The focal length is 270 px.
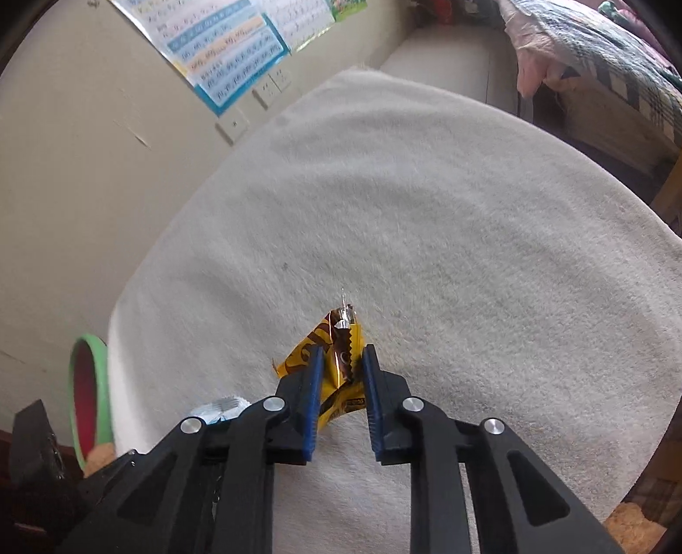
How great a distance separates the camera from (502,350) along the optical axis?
0.130 metres

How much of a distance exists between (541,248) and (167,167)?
2.364 feet

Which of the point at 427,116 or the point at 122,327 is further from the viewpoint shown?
the point at 122,327

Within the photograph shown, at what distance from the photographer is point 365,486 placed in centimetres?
12.4

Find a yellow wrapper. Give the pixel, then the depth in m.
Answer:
(335, 368), 0.112 m

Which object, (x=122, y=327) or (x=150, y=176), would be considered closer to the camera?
(x=122, y=327)

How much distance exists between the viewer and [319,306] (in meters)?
0.185

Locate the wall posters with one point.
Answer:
(226, 50)

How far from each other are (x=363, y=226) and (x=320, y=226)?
0.120ft

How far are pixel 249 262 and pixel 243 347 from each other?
0.248 feet

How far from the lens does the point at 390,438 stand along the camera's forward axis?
0.218 ft

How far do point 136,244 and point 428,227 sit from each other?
0.644m

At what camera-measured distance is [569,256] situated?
130mm

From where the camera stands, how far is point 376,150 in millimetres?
226

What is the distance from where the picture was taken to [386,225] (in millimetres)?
191

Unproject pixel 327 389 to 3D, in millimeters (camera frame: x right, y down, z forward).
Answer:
(-6, 48, 108)

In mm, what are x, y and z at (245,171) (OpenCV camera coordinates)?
(-115, -129, 293)

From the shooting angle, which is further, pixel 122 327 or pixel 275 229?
pixel 122 327

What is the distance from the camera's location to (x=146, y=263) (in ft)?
1.023
